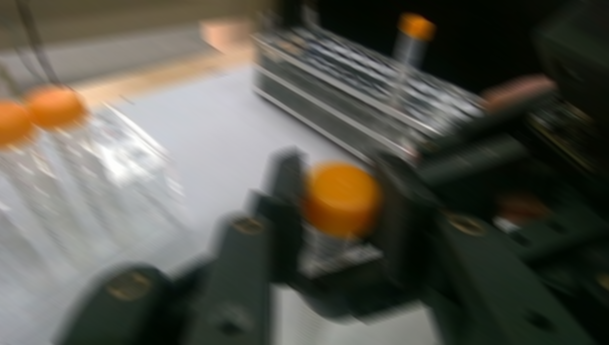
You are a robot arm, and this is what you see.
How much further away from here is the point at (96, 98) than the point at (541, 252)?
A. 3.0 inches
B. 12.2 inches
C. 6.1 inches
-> B
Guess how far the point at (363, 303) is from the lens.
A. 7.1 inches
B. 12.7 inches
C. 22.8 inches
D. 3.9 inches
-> D
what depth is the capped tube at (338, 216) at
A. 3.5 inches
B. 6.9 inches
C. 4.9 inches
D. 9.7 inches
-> A
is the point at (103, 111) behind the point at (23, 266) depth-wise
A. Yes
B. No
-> A
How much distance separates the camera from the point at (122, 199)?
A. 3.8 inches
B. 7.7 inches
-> B
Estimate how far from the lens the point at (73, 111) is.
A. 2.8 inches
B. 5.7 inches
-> B
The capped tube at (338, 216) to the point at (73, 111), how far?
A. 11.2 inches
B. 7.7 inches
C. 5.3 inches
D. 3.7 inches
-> C
